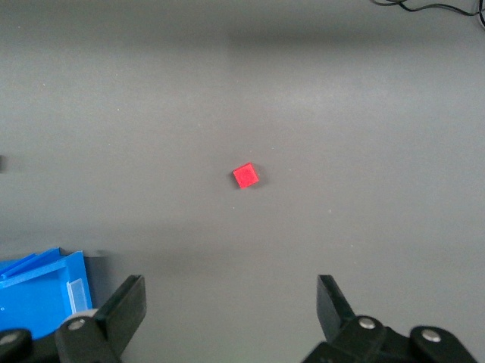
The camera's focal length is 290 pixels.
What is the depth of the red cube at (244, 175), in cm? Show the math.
Real size ≈ 3.8 cm
Edges: (236, 180), (254, 171)
Apparent size = √((254 - 236)² + (180 - 171)²) = 20 px
Depth = focal length · real size / apparent size = 290 · 3.8 / 20 = 55.1 cm
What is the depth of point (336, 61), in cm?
54.3
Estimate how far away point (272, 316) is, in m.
0.617
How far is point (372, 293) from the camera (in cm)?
60.7
